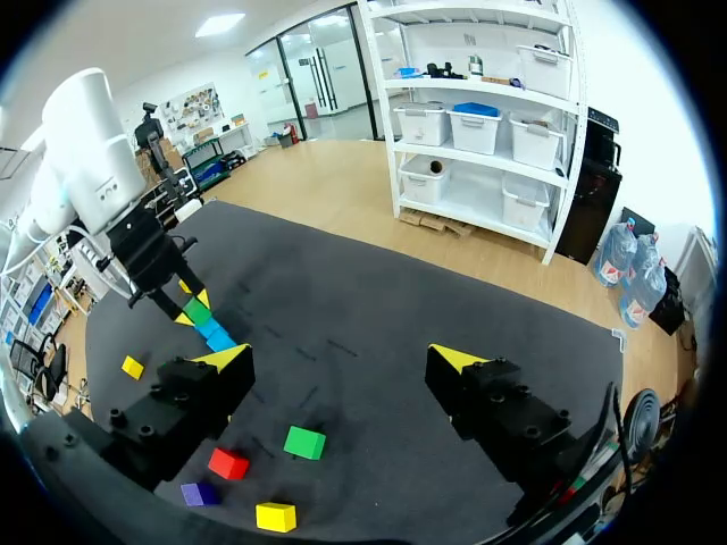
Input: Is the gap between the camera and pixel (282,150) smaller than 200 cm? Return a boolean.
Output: False
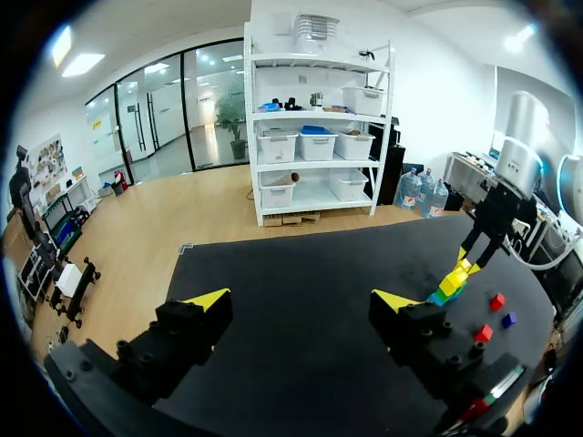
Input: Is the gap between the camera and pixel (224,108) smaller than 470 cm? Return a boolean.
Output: True
